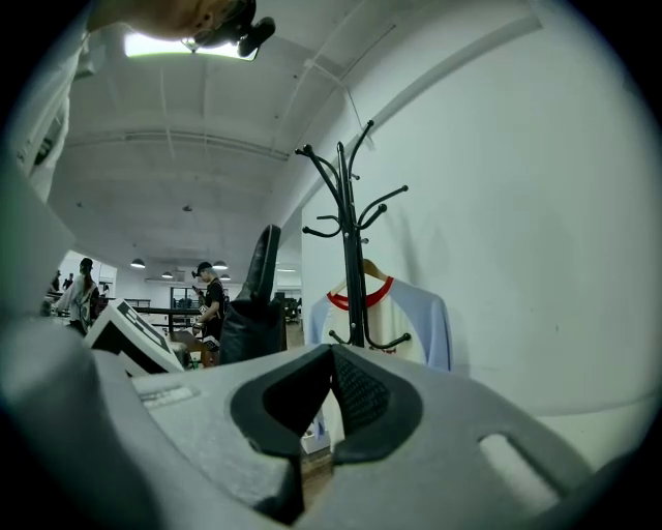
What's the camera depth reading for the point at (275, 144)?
2.00 meters

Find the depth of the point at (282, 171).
2.52 meters

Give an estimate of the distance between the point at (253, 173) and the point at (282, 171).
0.69 meters

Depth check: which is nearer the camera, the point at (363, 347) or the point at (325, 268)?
The point at (363, 347)

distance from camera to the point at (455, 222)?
0.45 meters

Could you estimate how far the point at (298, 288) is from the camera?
5.68 meters

